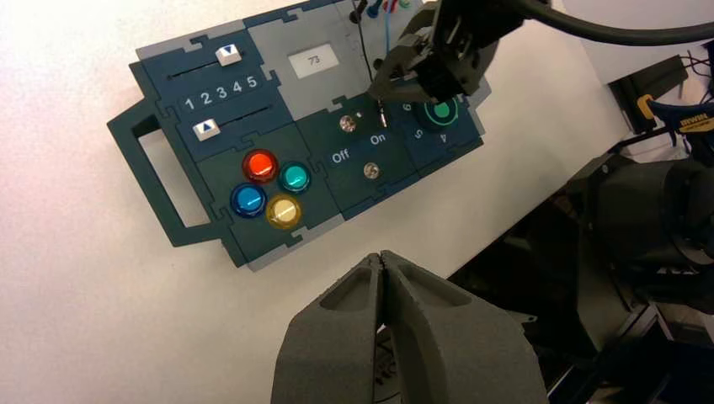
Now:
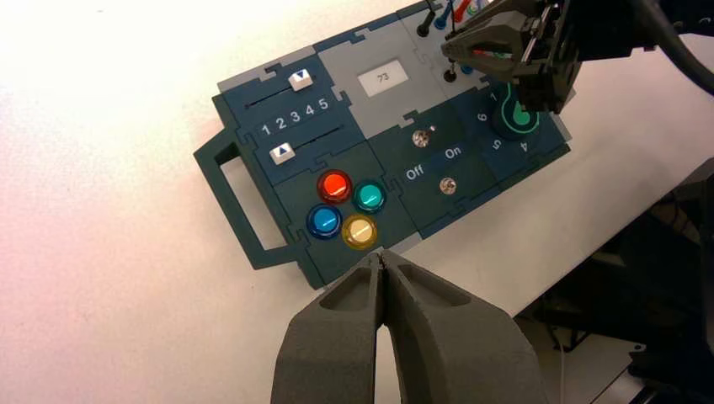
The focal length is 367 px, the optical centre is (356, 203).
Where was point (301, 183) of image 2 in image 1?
[225, 161]
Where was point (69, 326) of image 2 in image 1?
out of view
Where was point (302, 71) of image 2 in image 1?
[230, 46]
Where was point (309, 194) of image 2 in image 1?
[234, 173]
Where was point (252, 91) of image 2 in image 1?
[175, 61]
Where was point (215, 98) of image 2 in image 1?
[132, 66]
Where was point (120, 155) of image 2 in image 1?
[16, 118]
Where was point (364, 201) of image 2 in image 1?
[290, 182]
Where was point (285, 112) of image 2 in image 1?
[211, 87]
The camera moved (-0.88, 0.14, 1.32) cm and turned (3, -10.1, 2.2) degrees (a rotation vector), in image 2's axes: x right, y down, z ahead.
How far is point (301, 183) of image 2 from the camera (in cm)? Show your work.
Match in image 1: (225, 161)
Lens distortion: small
With the camera's turn undone = (225, 161) rotated by (-3, 10.1, -2.2) degrees = (294, 185)
Shift in x = 294 - 301 = -7 px, too small to triangulate
Estimated depth ~ 33.4 cm
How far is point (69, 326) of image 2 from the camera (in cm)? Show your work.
Match in image 1: out of view, so can't triangulate
Estimated depth ~ 35.8 cm
